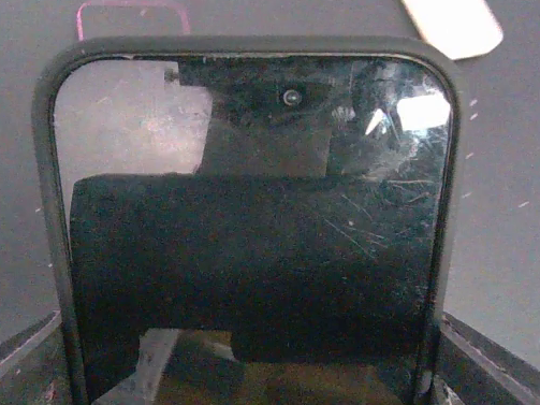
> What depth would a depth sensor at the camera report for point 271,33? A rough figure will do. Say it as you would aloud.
Three hundred twenty-four millimetres.
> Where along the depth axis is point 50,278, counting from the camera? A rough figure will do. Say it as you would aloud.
Two hundred twenty-one millimetres.
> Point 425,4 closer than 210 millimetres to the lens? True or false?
False.
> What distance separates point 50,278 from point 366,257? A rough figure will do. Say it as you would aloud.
One hundred ninety-seven millimetres.
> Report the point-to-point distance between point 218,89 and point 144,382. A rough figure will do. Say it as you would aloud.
Sixty-two millimetres.
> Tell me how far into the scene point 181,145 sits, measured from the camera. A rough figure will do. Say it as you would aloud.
Seventy-five millimetres.
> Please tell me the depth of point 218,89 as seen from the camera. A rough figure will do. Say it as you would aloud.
Seventy-three millimetres.
